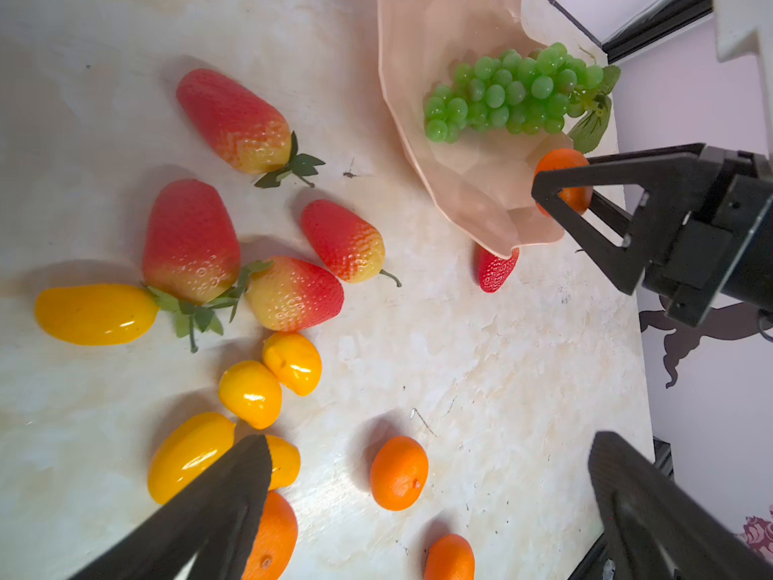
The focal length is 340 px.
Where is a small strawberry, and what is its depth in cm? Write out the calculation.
Pixel: (244, 128)
Endpoints: (225, 159), (270, 104)
Span in pixels = sqrt((270 - 225)**2 + (159 - 104)**2) = 71 px
Actual span ~ 3.7 cm
Depth = focal length * actual span / span in pixels = 340 * 3.7 / 71 = 17.7 cm
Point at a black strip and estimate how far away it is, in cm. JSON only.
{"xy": [552, 5], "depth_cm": 51.3}
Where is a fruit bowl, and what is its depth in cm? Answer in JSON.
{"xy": [447, 13], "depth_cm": 30.2}
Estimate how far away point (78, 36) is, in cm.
16.1
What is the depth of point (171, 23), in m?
0.186
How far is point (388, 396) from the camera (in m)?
0.255
